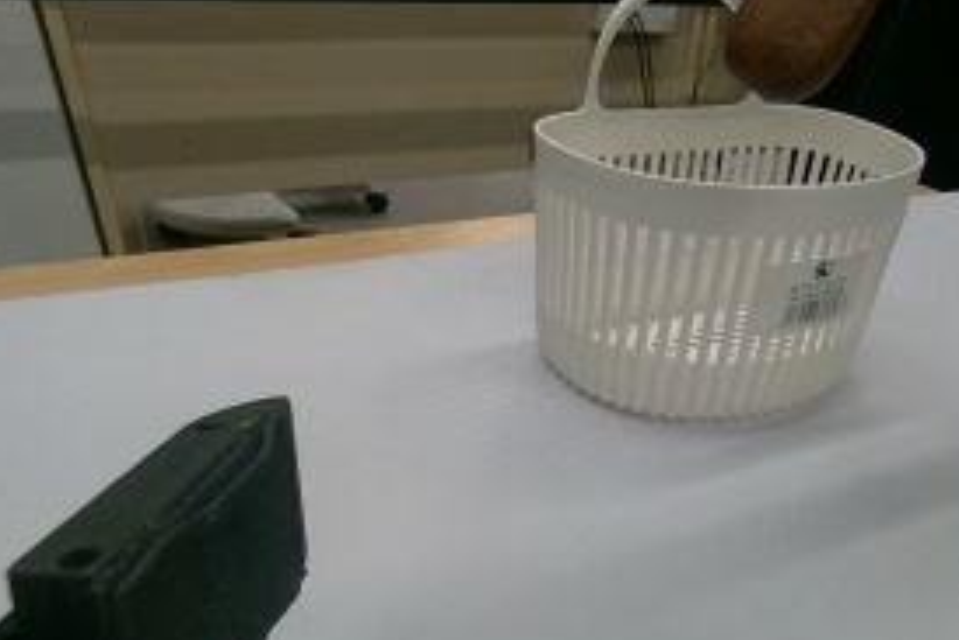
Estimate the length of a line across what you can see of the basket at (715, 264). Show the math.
True size ~ 15.5 cm
Edge pixels: (545, 116), (864, 325)
Size in the image = sqrt((864 - 545)**2 + (325 - 116)**2) = 381 px
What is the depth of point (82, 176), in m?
1.228
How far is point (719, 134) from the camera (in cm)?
36.0
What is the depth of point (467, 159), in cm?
152.6
